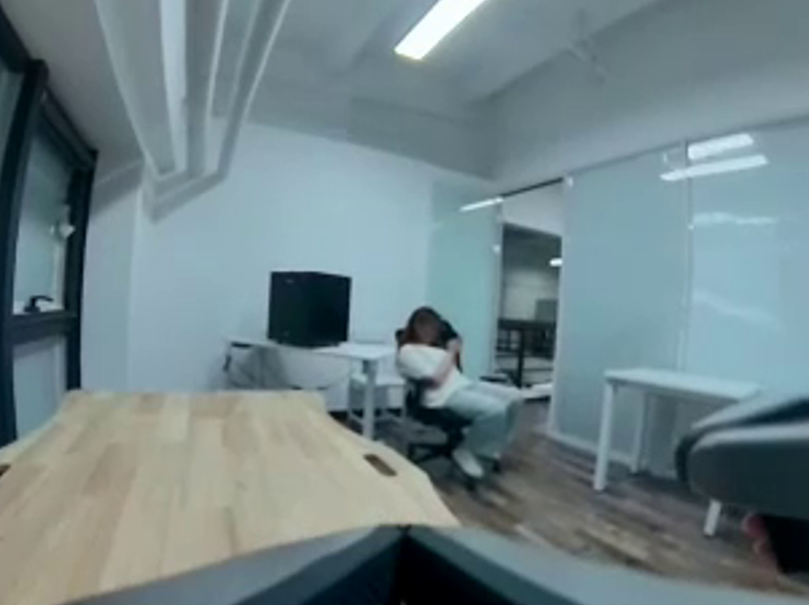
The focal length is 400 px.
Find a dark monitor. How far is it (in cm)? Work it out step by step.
Position in the image: (310, 302)
Edge pixels: (271, 307), (349, 311)
Size in the image = √((349 − 271)² + (311 − 307)²) = 78 px
Actual size ≈ 54.7 cm
Distance from the camera = focal length × actual size / size in the image = 400 × 54.7 / 78 = 280.5 cm
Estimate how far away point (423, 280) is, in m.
4.095
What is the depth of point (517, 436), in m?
3.575
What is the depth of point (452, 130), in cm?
428.1
